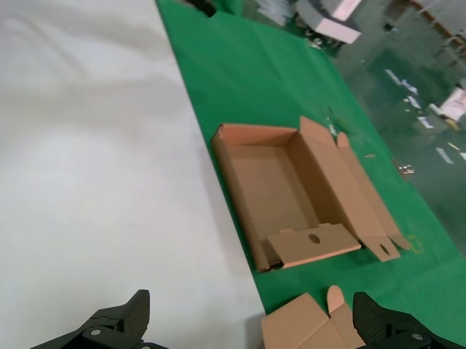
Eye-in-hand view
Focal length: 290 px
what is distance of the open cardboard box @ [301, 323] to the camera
It's about 0.371m away.

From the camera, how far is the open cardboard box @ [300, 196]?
Somewhere near 0.545m.

